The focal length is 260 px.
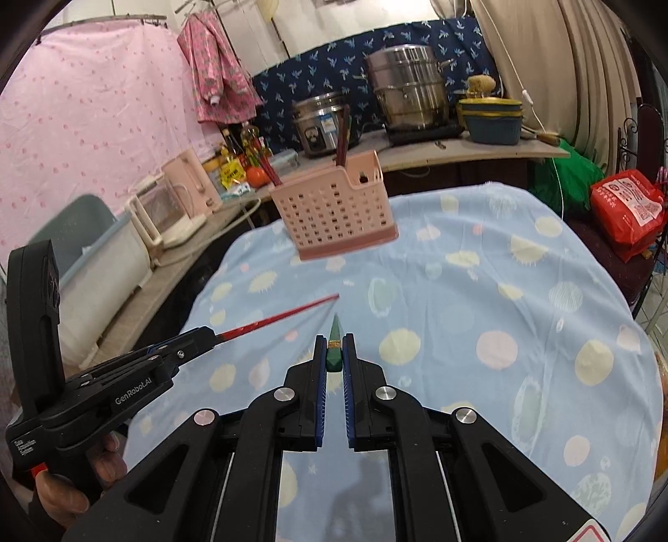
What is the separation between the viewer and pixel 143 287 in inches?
20.87

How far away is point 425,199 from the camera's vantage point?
44.7 centimetres

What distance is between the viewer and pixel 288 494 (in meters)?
0.177

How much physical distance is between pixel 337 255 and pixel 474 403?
1.055ft

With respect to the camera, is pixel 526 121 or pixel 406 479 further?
pixel 526 121

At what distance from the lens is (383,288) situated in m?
0.348

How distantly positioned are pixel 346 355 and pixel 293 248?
44.8 centimetres

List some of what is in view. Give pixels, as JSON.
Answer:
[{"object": "green chopstick", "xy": [335, 332]}]

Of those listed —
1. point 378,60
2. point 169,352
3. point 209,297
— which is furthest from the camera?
point 378,60

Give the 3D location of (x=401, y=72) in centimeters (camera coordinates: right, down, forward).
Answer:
(21.4, -67.9, 62.2)

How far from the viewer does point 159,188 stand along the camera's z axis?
0.784 meters

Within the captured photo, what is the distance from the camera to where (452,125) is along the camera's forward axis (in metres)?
0.739

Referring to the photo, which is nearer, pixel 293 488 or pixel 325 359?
pixel 325 359

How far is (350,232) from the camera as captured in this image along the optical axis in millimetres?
433

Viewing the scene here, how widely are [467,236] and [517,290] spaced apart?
13.8 cm

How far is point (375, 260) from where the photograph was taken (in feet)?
1.305

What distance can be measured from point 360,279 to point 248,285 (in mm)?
222

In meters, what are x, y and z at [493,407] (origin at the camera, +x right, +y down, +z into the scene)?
(0.142, 0.114, 0.181)
